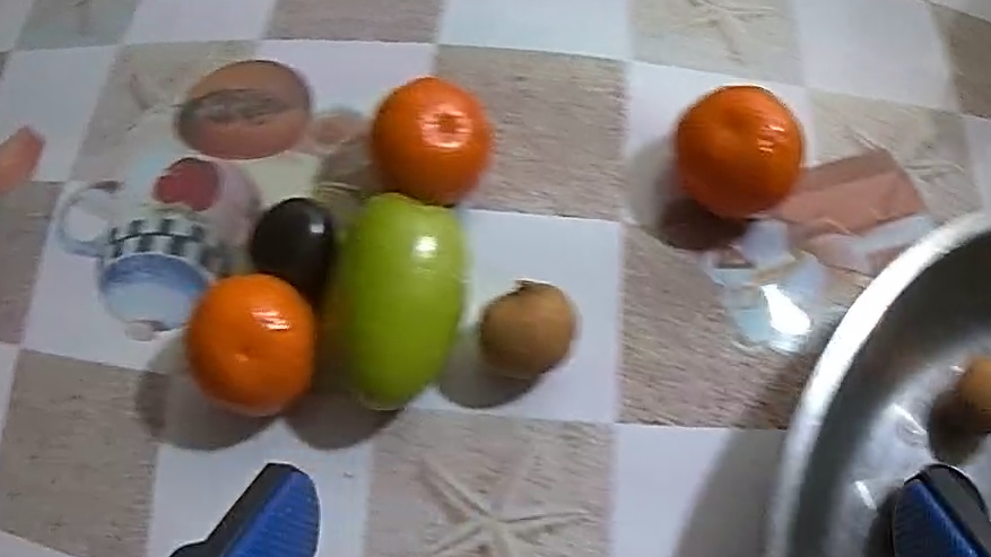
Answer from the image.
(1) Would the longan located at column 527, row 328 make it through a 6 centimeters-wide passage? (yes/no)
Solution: Yes.
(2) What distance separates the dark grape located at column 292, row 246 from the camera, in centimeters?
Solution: Maybe 17.9 centimeters.
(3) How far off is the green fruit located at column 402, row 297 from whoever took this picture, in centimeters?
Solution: Roughly 16.4 centimeters.
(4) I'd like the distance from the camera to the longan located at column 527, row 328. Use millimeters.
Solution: Its depth is about 175 millimeters.
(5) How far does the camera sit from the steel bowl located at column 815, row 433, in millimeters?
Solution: Maybe 161 millimeters.
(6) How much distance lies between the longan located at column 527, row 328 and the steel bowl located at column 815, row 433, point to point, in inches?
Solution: Straight line: 3.0 inches.
